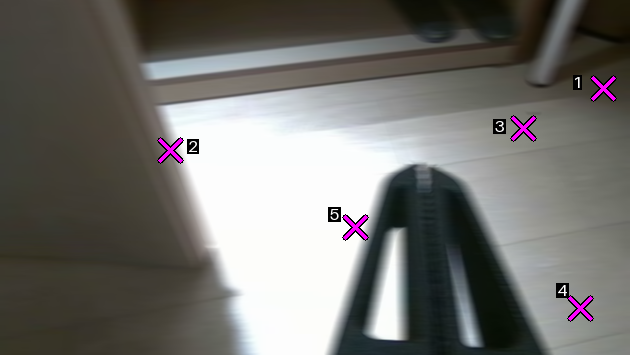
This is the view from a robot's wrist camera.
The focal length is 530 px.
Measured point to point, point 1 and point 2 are 37.0 in apart.
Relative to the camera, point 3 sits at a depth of 41.5 in.
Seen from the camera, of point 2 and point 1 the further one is point 1.
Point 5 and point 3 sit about 16.8 in from each other.
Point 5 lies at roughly 36.6 in from the camera.
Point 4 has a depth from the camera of 32.2 in.
